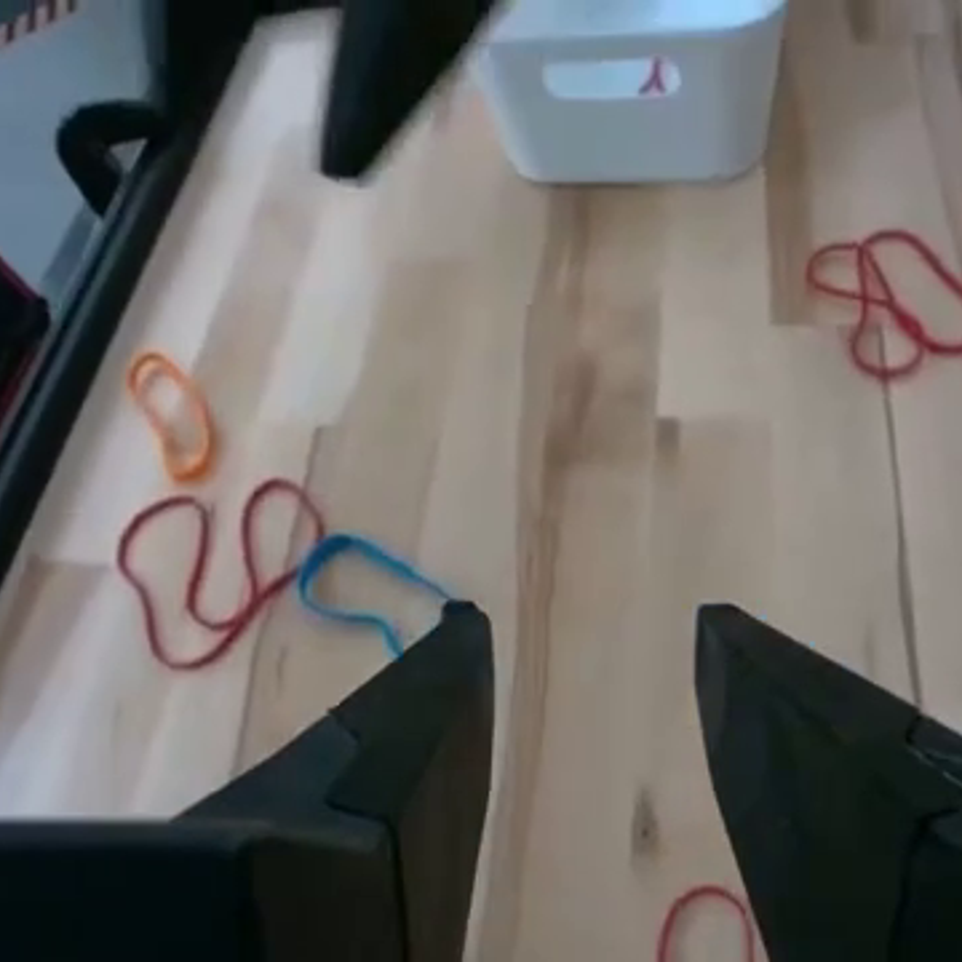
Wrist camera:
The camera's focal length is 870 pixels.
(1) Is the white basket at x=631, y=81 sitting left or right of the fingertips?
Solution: Right.
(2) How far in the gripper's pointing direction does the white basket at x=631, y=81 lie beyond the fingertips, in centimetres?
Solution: 30.3 centimetres.
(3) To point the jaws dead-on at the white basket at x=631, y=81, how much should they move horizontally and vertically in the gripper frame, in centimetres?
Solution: Right 3.6 centimetres and up 9.3 centimetres.
